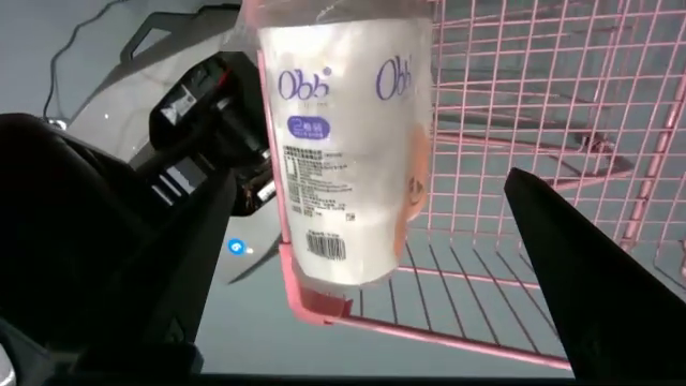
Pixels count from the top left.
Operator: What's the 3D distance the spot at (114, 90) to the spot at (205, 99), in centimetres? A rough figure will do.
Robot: 19 centimetres
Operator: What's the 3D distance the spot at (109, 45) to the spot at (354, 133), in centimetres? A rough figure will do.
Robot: 63 centimetres
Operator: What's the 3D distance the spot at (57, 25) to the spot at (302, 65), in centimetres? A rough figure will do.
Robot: 68 centimetres
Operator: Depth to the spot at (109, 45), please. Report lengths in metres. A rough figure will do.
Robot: 0.61 metres
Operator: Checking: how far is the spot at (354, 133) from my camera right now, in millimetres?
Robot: 182 millimetres
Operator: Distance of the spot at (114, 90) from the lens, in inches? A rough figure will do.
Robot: 23 inches
